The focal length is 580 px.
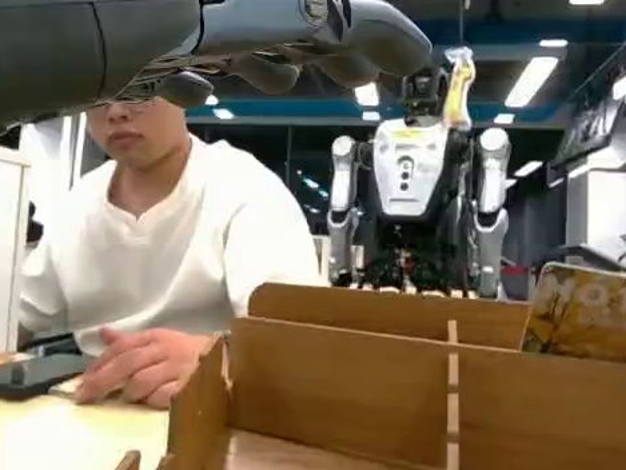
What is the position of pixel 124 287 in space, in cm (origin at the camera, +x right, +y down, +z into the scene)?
(-30.5, 8.5, 92.3)

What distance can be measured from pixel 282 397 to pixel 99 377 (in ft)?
1.109

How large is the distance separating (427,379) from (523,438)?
0.039m

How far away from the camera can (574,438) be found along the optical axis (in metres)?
0.218

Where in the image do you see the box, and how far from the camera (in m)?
(350,385), 0.243 m

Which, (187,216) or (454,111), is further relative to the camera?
(454,111)

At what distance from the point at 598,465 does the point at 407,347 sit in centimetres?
7.6

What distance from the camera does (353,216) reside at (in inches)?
88.45

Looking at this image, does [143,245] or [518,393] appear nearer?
[518,393]

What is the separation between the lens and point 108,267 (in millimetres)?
923

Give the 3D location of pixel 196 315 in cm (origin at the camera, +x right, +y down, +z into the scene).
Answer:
(-18.4, 12.6, 90.9)

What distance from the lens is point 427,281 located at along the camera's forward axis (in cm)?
203.8

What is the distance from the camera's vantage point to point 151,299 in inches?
36.17

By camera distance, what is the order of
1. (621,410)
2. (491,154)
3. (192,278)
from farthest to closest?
(491,154)
(192,278)
(621,410)

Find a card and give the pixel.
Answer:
(622,313)

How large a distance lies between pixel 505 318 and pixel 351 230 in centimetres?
203.6

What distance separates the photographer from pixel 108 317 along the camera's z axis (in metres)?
0.940

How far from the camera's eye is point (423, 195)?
192.3cm

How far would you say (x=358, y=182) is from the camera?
219.4 cm
